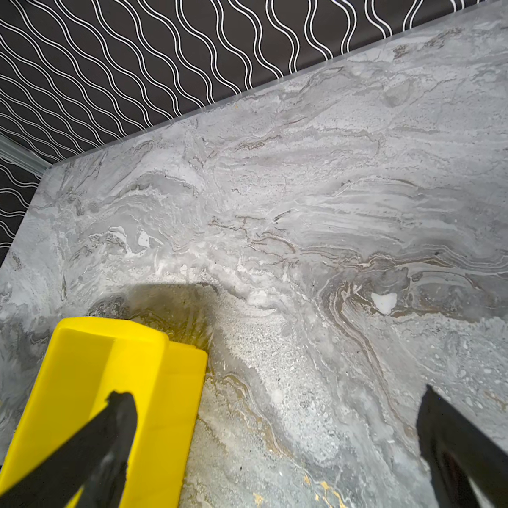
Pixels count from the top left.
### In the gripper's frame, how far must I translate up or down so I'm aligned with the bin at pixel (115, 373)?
Down by 8.1 in

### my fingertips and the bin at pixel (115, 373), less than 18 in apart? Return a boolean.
True

